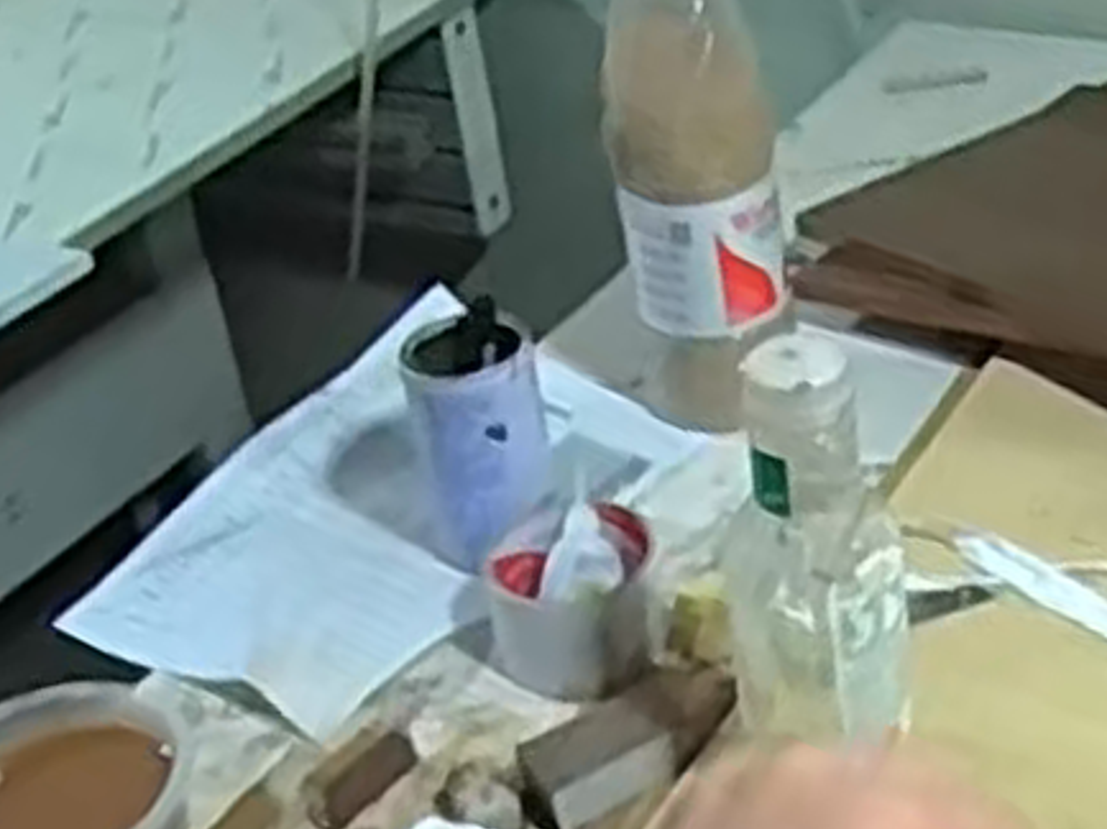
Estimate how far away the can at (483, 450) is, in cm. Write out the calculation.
Edges: (423, 325), (477, 572)
True size ≈ 12.8 cm
Apparent size = √((477 - 423)² + (572 - 325)²) = 253 px
Focal length ≈ 1830 px
Distance from the camera = focal length · true size / apparent size = 1830 · 12.8 / 253 = 92.6 cm
